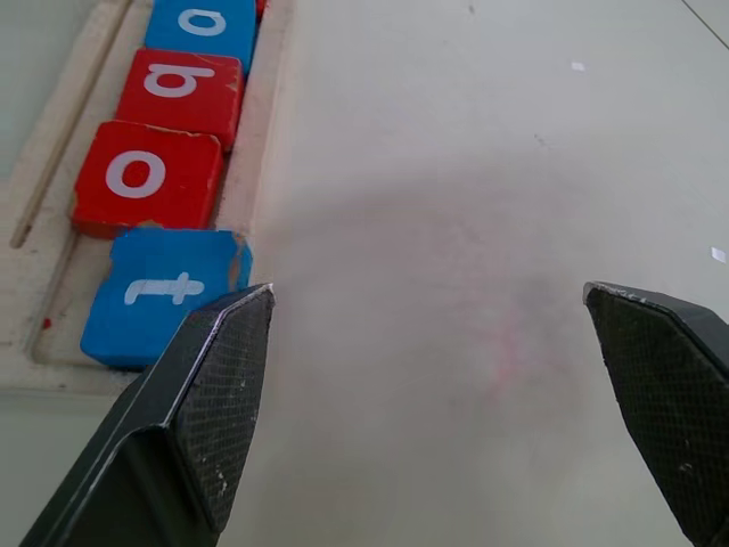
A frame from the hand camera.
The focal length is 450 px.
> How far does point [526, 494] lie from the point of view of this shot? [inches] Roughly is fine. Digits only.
4
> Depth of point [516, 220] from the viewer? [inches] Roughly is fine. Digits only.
6
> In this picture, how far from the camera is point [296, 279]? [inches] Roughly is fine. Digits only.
5
